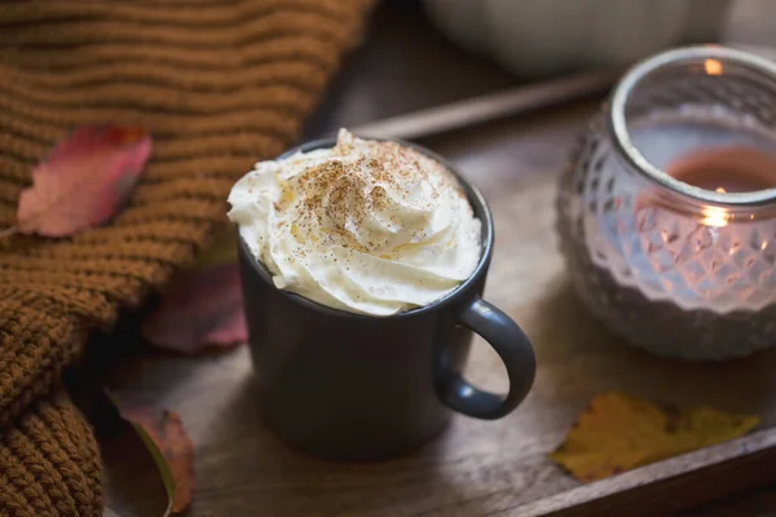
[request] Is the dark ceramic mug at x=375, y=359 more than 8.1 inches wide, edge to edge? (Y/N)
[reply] N.
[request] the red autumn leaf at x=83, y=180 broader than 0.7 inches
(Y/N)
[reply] Y.
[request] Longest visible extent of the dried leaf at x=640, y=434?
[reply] close to 3.1 inches
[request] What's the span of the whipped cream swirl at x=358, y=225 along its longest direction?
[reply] Looks like 3.3 inches.
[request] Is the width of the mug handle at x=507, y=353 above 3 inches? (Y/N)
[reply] N.
